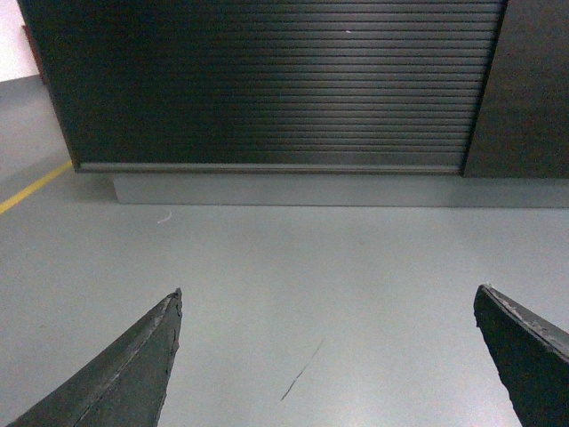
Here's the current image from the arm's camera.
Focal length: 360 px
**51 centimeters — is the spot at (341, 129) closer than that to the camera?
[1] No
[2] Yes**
1

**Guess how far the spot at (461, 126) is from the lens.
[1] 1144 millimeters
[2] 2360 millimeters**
1

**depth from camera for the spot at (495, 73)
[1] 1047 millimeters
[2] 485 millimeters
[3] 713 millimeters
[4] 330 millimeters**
1

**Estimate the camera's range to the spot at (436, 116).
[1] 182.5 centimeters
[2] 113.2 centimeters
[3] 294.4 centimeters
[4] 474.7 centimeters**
2

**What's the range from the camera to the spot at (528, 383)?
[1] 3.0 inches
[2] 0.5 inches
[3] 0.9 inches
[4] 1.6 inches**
1

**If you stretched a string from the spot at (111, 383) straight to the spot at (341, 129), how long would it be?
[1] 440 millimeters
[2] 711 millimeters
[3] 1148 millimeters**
3

